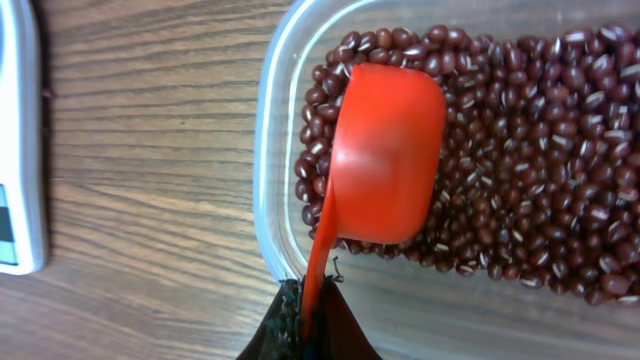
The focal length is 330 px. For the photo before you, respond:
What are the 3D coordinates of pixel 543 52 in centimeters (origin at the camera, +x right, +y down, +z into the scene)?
(8.3, -4.6, 11.9)

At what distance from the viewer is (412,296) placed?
0.541 ft

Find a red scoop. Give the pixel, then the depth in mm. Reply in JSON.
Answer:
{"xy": [385, 150], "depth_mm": 93}

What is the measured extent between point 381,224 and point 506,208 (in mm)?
66

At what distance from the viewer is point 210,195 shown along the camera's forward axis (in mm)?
189

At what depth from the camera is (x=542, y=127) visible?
0.122 m

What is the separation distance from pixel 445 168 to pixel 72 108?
0.749ft

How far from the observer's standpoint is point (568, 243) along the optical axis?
0.120 metres

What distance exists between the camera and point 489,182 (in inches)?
5.26

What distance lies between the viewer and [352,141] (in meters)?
0.093

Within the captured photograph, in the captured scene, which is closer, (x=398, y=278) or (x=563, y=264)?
(x=563, y=264)

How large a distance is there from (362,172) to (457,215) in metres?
0.066

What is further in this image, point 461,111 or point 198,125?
point 198,125

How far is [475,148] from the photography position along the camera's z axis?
5.25 inches

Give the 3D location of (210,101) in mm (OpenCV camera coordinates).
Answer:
(-61, -44, 185)

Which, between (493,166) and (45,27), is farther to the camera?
(45,27)

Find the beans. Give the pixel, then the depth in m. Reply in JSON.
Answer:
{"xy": [529, 130], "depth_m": 0.125}

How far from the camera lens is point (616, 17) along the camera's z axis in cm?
13.5

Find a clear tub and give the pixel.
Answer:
(275,190)

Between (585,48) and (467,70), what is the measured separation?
39 millimetres
